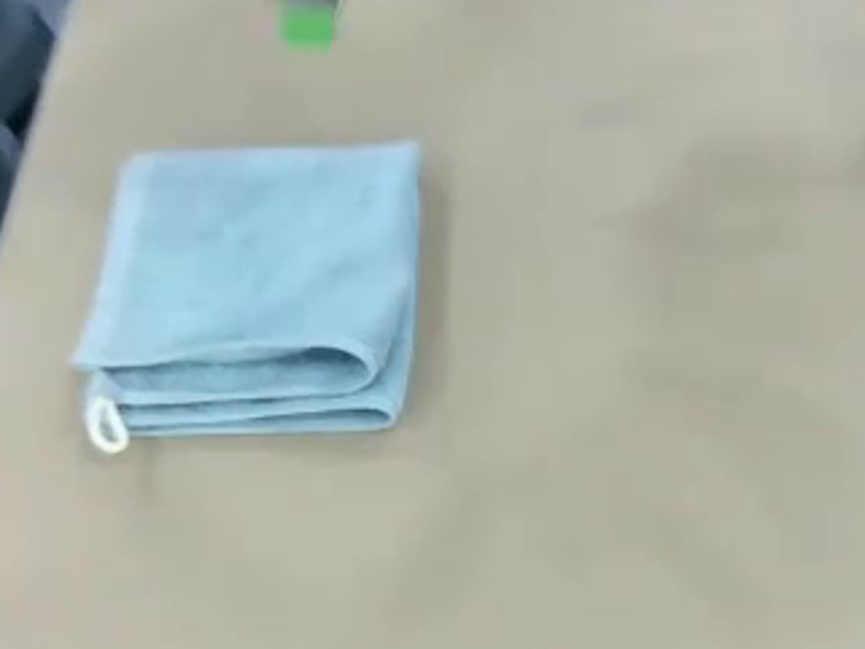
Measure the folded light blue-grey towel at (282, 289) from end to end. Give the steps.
Actual size ≈ 18.0 cm
Edges: (96, 295), (417, 286)
Apparent size = √((417 - 96)² + (295 - 286)²) = 321 px
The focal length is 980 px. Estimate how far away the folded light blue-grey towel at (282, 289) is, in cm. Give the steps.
Distance from the camera = focal length · actual size / apparent size = 980 · 18.0 / 321 = 55.0 cm
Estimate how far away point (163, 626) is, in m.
0.474
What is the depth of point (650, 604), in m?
0.441
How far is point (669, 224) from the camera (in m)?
0.517
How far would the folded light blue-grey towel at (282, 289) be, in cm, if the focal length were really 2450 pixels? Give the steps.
Distance from the camera = focal length · actual size / apparent size = 2450 · 18.0 / 321 = 137.4 cm
